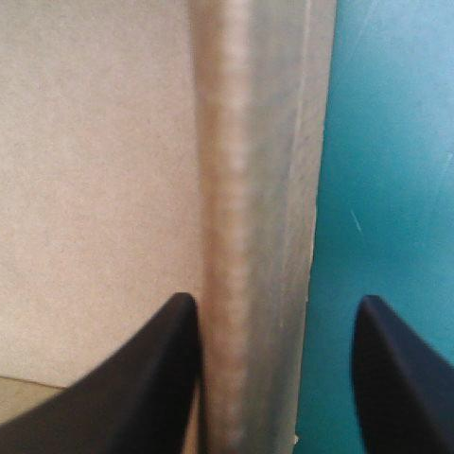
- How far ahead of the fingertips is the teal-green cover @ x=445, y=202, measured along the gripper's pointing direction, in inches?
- 1.4 in.
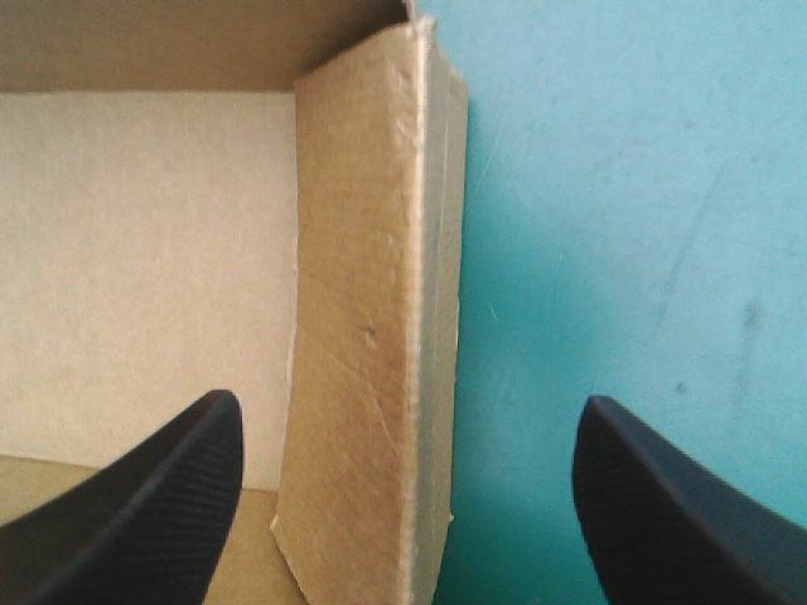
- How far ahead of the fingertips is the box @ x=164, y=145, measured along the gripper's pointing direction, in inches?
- 6.8 in.
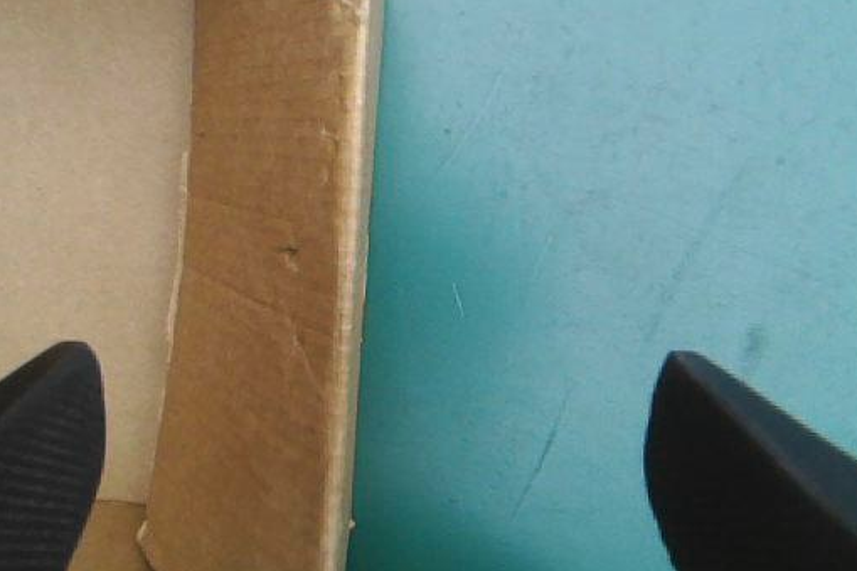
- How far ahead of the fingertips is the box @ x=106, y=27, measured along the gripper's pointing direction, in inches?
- 7.0 in.
